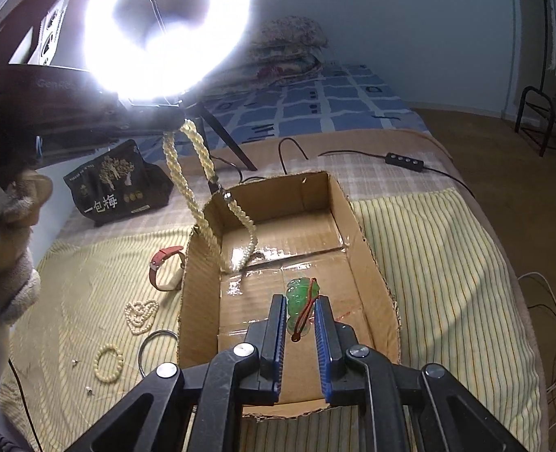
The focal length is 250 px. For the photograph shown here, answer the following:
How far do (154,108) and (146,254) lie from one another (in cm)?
29.0

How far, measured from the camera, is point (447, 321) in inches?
7.71

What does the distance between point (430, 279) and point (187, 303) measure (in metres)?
0.254

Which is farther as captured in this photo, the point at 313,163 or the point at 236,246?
the point at 313,163

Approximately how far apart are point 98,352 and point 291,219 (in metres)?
0.340

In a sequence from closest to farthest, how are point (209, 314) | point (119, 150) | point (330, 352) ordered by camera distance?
point (330, 352)
point (209, 314)
point (119, 150)

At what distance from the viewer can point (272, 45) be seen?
32.85 inches

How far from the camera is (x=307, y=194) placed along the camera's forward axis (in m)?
0.330

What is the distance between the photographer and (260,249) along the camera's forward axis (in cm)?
31.4

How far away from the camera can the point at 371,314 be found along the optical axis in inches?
8.24

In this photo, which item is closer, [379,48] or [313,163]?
[313,163]

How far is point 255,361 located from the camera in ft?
0.235

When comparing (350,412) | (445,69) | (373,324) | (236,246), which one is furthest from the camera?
(445,69)

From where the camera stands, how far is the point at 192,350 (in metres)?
0.194

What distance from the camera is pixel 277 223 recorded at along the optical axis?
0.341 metres

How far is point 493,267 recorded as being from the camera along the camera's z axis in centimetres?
21.3

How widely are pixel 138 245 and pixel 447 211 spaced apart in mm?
489

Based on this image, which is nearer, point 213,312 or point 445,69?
point 213,312

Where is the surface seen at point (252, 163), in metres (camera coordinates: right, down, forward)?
(-0.051, -0.124, 0.491)

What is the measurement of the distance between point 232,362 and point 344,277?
0.214 m

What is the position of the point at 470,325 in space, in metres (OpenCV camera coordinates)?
(0.197, 0.101, 0.186)

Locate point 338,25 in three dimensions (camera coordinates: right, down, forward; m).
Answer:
(0.324, -1.183, 1.081)

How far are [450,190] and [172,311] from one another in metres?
0.430
